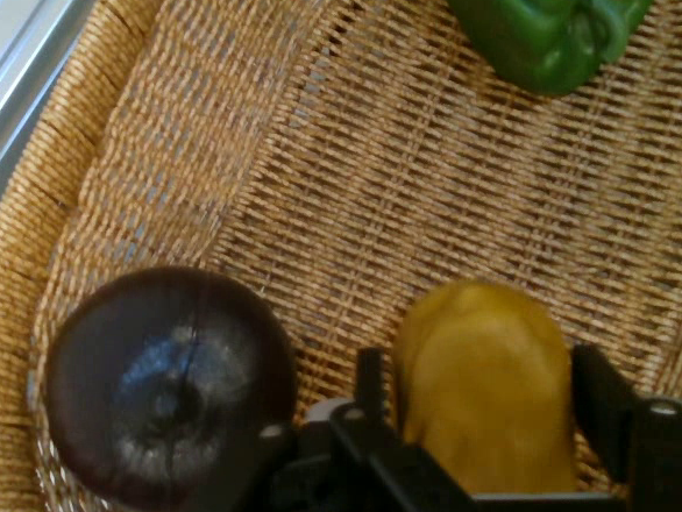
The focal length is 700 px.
### How far off is the surface at <118, 200> from the surface at <22, 418>?
3.2 inches

### What's the range from the camera to the dark round fruit at <167, 384>?
8.3 inches

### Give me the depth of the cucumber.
I can't see the cucumber here.

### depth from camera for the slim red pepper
I can't spot any slim red pepper.

